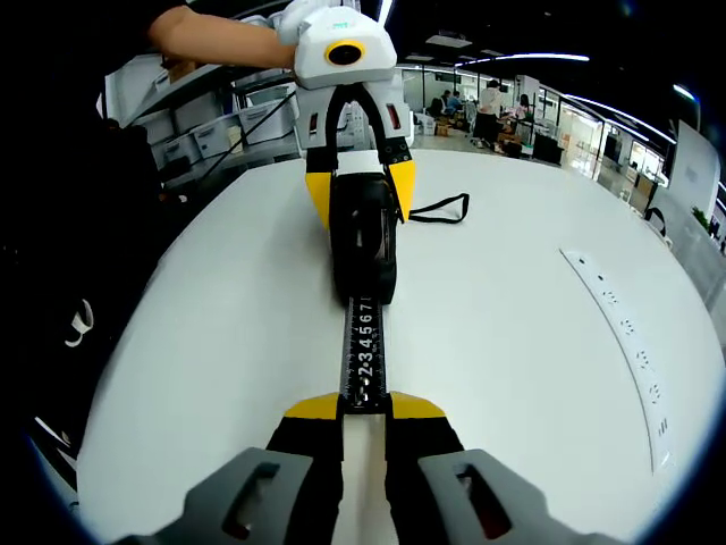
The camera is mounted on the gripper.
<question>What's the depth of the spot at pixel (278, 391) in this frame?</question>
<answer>About 137 millimetres.</answer>
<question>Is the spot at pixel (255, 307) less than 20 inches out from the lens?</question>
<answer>yes</answer>
